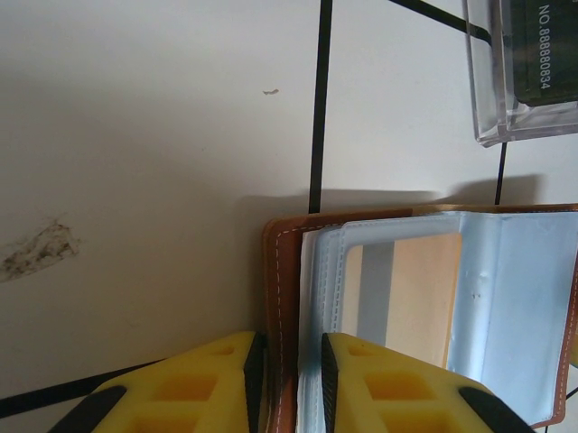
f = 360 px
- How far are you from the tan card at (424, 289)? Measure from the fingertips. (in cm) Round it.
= 5
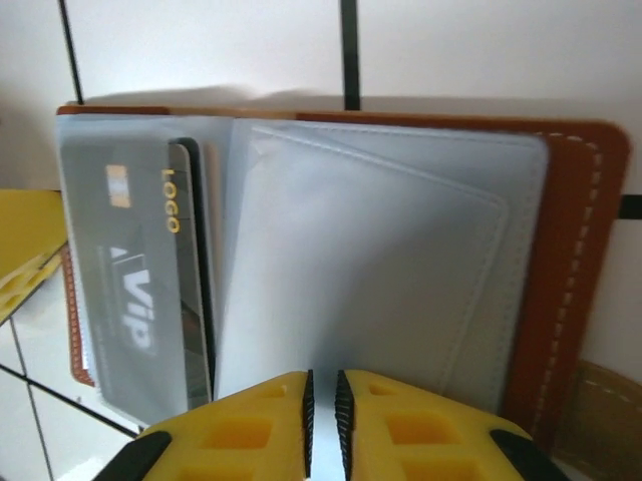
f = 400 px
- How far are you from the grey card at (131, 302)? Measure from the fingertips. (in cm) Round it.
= 6
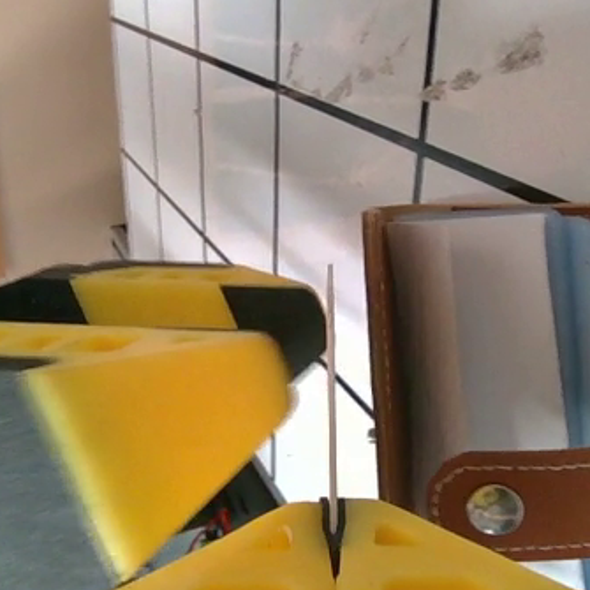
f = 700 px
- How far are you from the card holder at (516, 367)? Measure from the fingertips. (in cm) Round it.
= 7
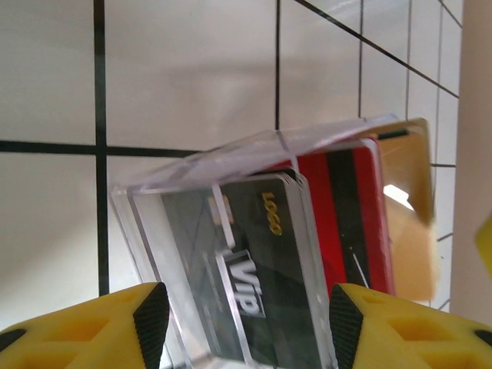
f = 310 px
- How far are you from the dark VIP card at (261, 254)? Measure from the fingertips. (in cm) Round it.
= 2
